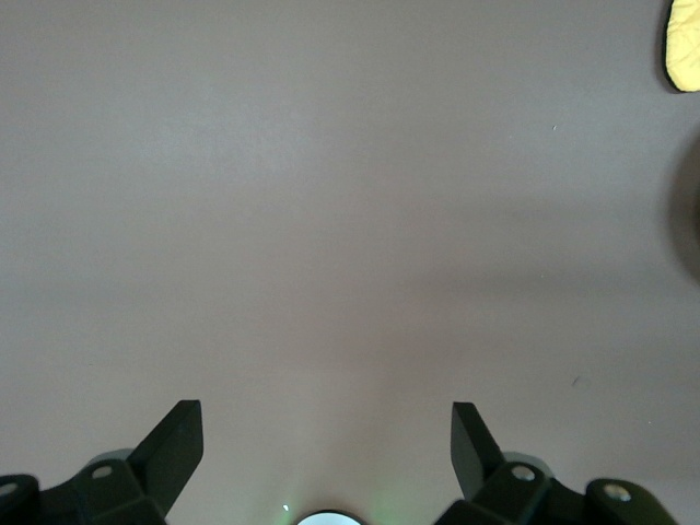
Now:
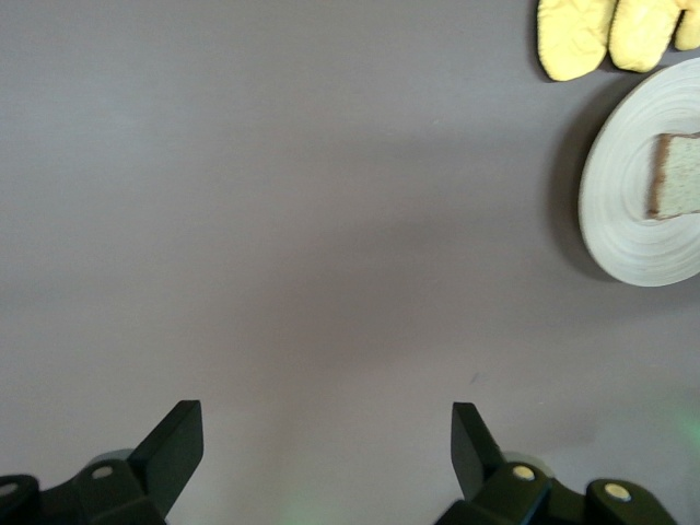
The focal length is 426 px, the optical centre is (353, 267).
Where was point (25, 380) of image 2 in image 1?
[195, 315]
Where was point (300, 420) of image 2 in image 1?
[402, 391]
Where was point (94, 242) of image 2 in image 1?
[260, 210]
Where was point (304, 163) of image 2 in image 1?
[432, 158]
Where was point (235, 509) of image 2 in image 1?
[335, 465]
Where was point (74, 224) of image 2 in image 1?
[249, 195]
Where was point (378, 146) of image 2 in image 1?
[499, 147]
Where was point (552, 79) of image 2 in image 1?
[680, 89]
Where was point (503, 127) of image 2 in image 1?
[623, 135]
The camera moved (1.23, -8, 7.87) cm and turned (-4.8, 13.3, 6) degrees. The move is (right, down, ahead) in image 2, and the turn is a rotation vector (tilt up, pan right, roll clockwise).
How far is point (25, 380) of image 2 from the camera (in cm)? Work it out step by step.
Same point in image 1: (195, 315)
Lens distortion: small
Without the rotation = (195, 315) rotated by (4.8, -13.3, -6) degrees = (77, 306)
Shift in y = 306 − 380 = -74 px
Pixels from centre = 306 − 267 = 39 px
Depth = (focal length × move down − pixels from centre × move ahead) ÷ shift = (426 × (-8) − 39 × 7.87) ÷ (-74) = (-3408 − 306.93) ÷ (-74) = -3714.93 ÷ (-74) = 50.2 cm
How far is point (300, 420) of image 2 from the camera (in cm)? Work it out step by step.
Same point in image 1: (402, 391)
Lens distortion: small
Without the rotation = (402, 391) rotated by (4.8, -13.3, -6) degrees = (313, 352)
Shift in y = 352 − 420 = -68 px
Pixels from centre = 352 − 267 = 85 px
Depth = (focal length × move down − pixels from centre × move ahead) ÷ shift = (426 × (-8) − 85 × 7.87) ÷ (-68) = (-3408 − 668.95) ÷ (-68) = -4076.95 ÷ (-68) = 60.0 cm
